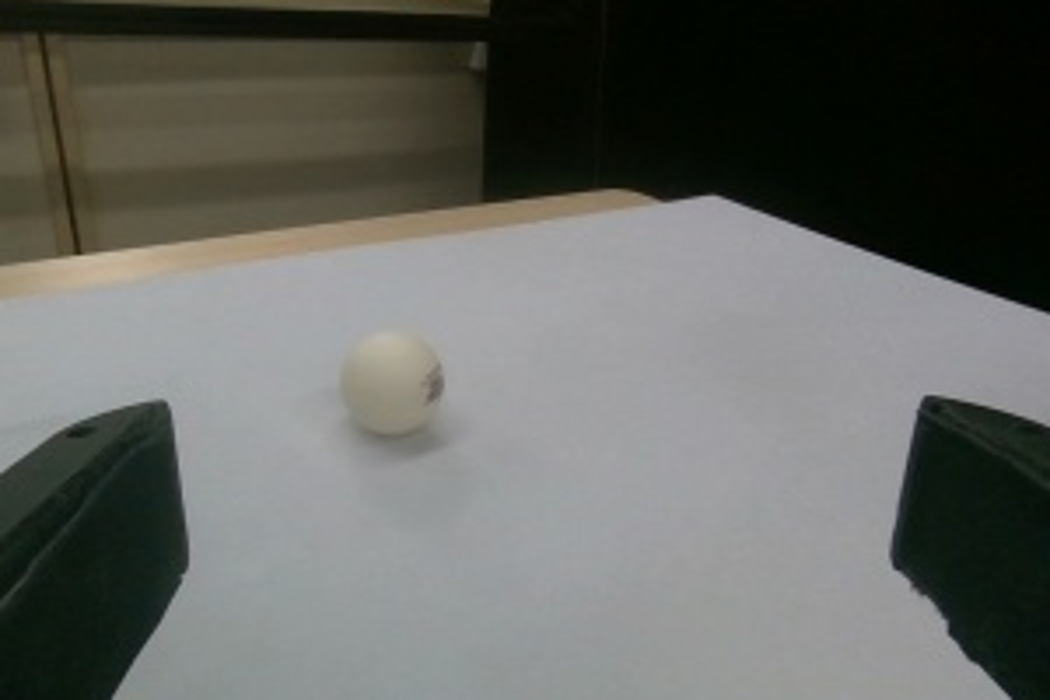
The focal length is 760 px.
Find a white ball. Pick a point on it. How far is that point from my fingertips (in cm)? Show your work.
Where the fingertips would meet: pixel (526, 432), depth ≈ 11.4 cm
White ball: pixel (393, 379), depth ≈ 27.8 cm
Ahead = object depth − fingertip depth = 27.8 − 11.4 = 16.4 cm
Right of the fingertips ≈ -3.5 cm
Down from the fingertips ≈ -0.8 cm
Total distance = √(ahead² + right² + down²) = √(16.4² + (-3.5)² + (-0.8)²) = 16.8 cm
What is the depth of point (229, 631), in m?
0.210
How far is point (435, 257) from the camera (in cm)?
46.5
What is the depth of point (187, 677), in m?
0.195
